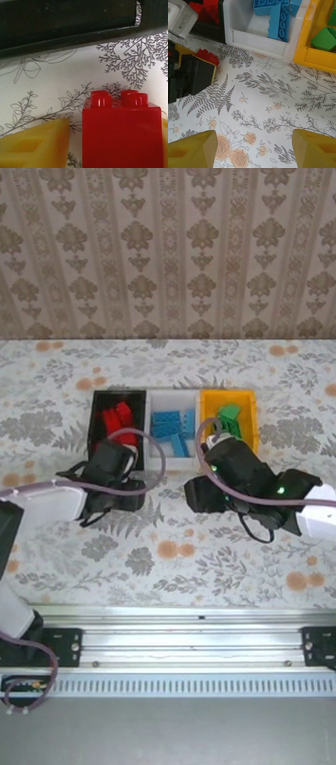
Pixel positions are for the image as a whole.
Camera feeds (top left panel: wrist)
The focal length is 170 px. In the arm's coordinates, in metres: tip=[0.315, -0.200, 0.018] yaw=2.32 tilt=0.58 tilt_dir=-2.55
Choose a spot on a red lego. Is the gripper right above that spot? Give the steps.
Red lego: pixel (121, 130)
Going straight down, the gripper lands at: (109, 125)
Error right in the image ≈ 0.003 m
Error up in the image ≈ 0.003 m
Image right, in the arm's axes = (cos(yaw), sin(yaw)) = (cos(2.32), sin(2.32)) = (-0.681, 0.732)
Image up, in the arm's axes = (-sin(yaw), cos(yaw)) = (-0.732, -0.681)
Move = error right · image right + error up · image up = 0.003 · (-0.681, 0.732) + 0.003 · (-0.732, -0.681) = (-0.004, 0.000) m
Goal = tip + move = (0.315, -0.200) + (-0.004, 0.000) = (0.311, -0.200) m
Length of the move = √((-0.004)² + 0.000²) = 0.004 m
Lined up (within 0.02 m)? 0.004 < 0.02, so yes
